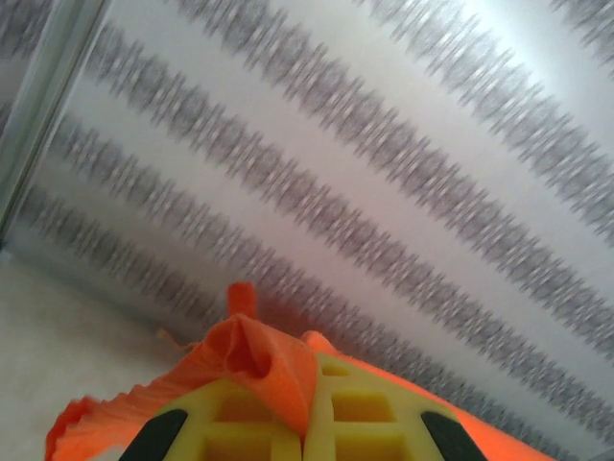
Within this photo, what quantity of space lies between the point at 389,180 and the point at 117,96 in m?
0.380

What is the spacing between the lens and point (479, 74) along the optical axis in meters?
0.461

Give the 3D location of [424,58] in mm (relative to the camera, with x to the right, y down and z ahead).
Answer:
(150, -213, 455)

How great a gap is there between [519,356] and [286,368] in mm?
745

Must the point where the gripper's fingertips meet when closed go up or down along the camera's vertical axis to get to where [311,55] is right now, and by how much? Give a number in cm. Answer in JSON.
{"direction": "up", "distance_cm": 25.1}

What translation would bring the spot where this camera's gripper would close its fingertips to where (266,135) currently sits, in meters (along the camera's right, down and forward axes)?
(-0.047, -0.165, 0.412)

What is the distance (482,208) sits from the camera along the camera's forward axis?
545 millimetres

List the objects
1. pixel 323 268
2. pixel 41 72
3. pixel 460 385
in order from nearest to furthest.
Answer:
1. pixel 41 72
2. pixel 323 268
3. pixel 460 385

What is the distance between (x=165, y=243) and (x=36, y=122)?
23.2 centimetres

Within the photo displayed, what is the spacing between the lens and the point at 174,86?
0.478 metres

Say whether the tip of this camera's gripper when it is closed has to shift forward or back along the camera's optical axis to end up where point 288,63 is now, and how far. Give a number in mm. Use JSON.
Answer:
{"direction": "forward", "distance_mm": 368}

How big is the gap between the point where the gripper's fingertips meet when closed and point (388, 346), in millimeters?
623

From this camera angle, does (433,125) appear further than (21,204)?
No

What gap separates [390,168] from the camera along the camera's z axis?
1.713 feet

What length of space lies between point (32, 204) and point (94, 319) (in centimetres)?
19.7

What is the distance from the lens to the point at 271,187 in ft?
1.774

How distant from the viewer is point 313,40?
44.9 centimetres

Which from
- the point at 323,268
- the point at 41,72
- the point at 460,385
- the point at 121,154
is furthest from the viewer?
the point at 460,385

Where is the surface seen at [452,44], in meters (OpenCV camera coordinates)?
(0.181, -0.226, 0.447)

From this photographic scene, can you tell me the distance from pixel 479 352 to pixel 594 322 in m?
0.193

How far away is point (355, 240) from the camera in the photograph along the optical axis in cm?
57.7

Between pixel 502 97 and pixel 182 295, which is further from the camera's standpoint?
pixel 182 295

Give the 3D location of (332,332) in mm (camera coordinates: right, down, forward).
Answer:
(56, 174, 663)

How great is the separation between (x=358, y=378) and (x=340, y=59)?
45.3 cm

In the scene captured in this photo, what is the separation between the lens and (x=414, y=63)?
1.502ft

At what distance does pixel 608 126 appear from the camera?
485mm

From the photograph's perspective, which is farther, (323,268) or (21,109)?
(323,268)
